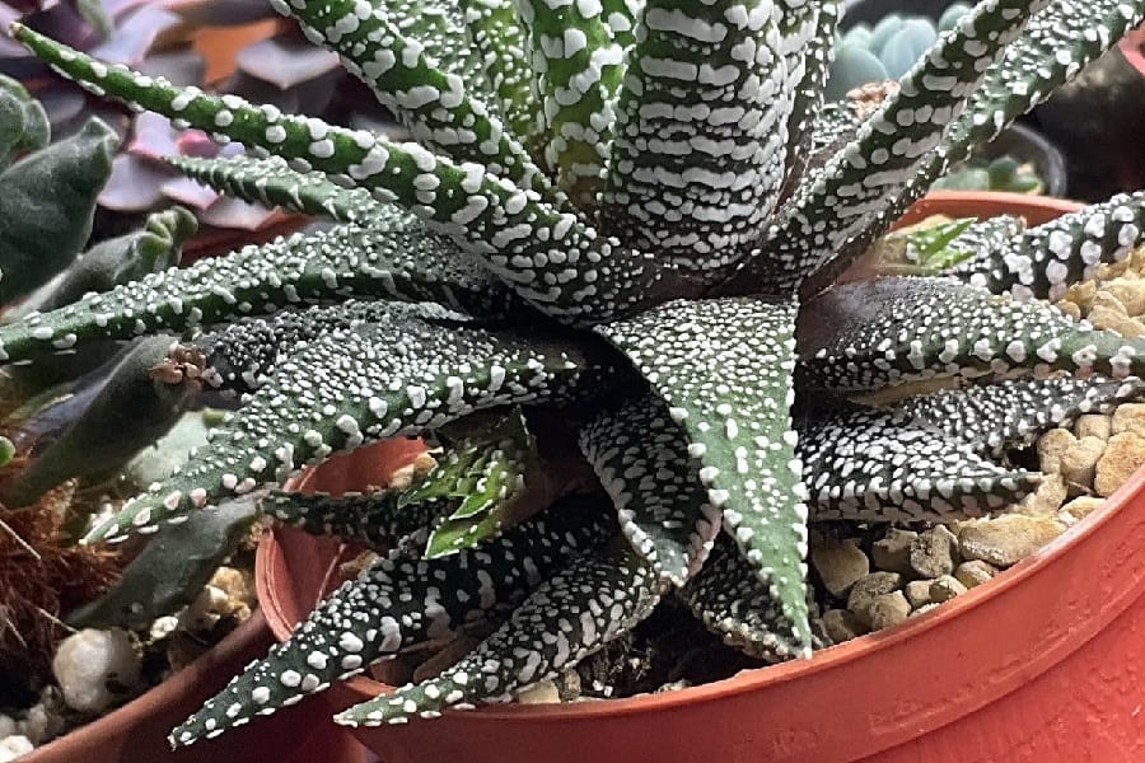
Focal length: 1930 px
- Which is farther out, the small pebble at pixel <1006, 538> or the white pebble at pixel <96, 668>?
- The white pebble
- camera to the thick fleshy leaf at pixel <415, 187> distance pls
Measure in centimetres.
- 18.4 centimetres
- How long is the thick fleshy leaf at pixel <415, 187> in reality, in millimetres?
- 66 millimetres
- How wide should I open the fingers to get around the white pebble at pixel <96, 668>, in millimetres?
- 10 millimetres
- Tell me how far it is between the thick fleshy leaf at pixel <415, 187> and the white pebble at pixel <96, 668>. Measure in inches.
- 3.8 inches
